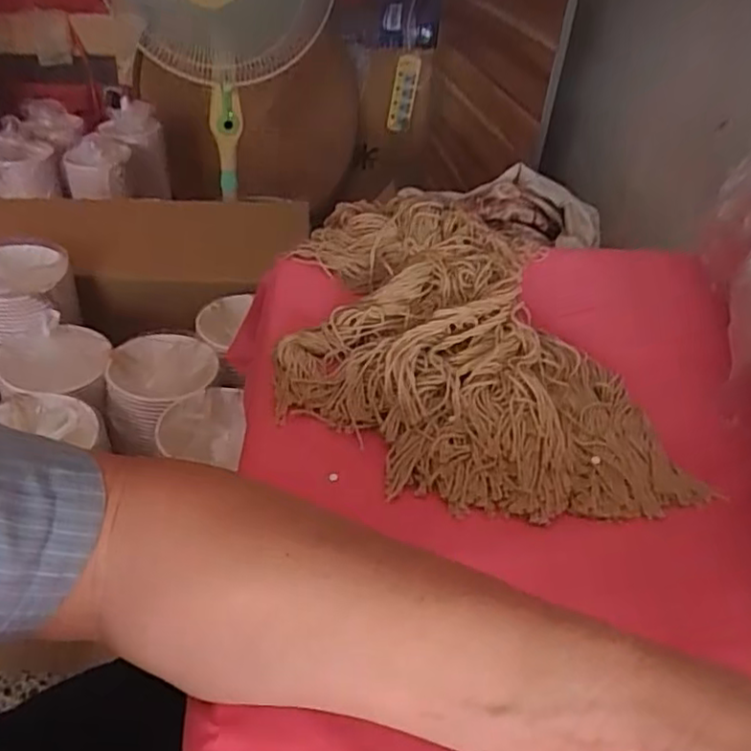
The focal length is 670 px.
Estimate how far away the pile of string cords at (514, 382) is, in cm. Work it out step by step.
Endpoints: (291, 256), (709, 498)
Physical span: about 35.9 cm
Span in the image = sqrt((709 - 291)^2 + (498 - 256)^2) = 483 px
Depth = focal length * physical span / span in the image = 670 * 35.9 / 483 = 49.8 cm
